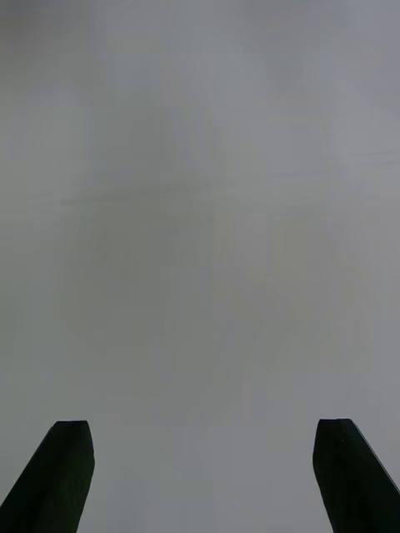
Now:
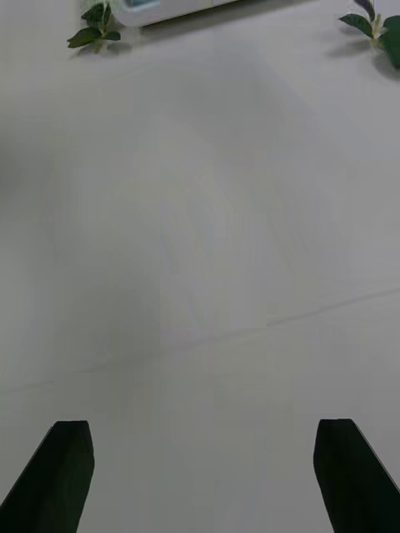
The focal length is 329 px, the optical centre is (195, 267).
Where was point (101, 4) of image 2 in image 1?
out of view
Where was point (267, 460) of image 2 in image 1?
[243, 277]
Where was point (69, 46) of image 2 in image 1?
out of view
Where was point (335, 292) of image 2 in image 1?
[318, 167]
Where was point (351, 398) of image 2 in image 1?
[313, 243]
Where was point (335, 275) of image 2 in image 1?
[322, 153]
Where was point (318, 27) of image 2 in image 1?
out of view
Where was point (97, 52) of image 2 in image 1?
out of view
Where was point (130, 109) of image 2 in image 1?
out of view
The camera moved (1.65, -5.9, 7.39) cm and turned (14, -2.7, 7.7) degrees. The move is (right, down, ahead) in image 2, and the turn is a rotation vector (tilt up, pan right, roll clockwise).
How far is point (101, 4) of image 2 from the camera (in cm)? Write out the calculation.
Same point in image 1: out of view, so can't triangulate
Depth by eye ≈ 54.6 cm
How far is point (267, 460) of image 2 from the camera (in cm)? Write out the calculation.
Same point in image 1: (243, 277)
Lens distortion: small
With the camera's turn undone = (243, 277) rotated by (-14, 2.7, -7.7) degrees = (268, 352)
Shift in y = 352 − 460 = -108 px
Pixels from centre = 352 − 267 = 85 px
Depth = (focal length × move down − pixels from centre × move ahead) / shift = (329 × (-5.9) − 85 × 7.39) / (-108) = (-1941.1 − 628.15) / (-108) = -2569.25 / (-108) = 23.8 cm
